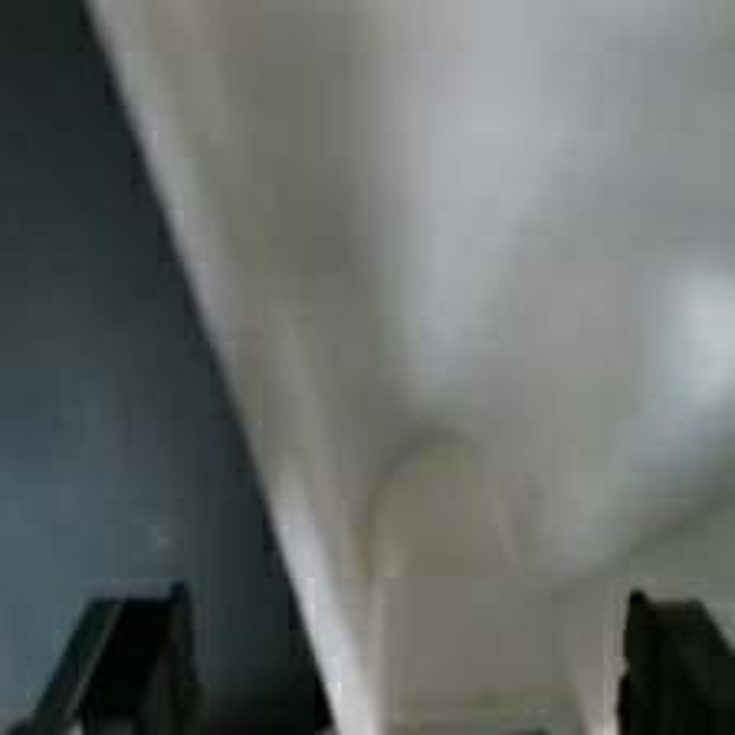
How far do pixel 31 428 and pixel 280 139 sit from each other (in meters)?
0.070

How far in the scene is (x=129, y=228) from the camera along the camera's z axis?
109 millimetres

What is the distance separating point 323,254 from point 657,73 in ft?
0.236

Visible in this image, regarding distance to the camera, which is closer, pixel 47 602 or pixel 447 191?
pixel 447 191

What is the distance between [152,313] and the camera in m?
0.114

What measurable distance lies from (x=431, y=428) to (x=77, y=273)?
0.080 m

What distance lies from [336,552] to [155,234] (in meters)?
0.059

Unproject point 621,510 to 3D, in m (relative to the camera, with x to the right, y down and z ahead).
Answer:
(0.062, 0.021, 0.129)

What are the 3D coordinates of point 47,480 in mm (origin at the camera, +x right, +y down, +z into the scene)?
(-76, 16, 122)

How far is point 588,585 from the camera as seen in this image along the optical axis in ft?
0.434

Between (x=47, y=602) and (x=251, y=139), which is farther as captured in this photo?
(x=47, y=602)

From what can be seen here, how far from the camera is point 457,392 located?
121 mm

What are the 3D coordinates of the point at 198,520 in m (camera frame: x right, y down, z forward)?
(-0.042, 0.022, 0.126)

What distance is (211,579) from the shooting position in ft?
0.428

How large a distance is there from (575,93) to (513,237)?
20mm

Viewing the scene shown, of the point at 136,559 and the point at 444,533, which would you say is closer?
the point at 444,533

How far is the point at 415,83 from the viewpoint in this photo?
104 mm

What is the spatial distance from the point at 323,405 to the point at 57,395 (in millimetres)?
60

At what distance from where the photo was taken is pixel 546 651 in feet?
0.289

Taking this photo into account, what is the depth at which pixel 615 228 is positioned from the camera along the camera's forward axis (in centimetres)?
11.3

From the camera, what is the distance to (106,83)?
0.103 meters
